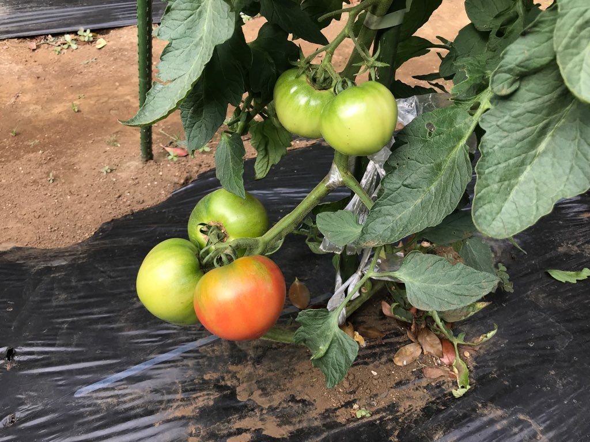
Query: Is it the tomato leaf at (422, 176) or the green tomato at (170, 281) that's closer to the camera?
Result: the tomato leaf
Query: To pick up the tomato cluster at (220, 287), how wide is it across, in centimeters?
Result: about 12.8 cm
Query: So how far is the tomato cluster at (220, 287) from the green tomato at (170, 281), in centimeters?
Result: about 5.5 cm
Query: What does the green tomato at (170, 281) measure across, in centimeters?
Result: about 7.5 cm
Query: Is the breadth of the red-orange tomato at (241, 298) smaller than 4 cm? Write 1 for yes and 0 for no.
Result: 0
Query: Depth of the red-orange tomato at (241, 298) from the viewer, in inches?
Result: about 24.6 in
